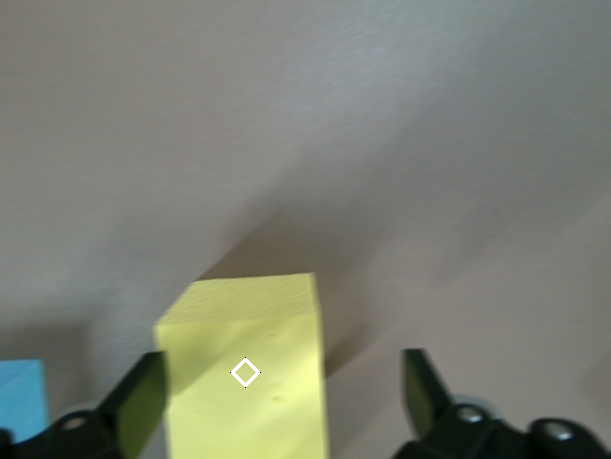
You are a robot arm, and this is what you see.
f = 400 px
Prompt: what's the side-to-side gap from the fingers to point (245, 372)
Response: 0.014 metres left

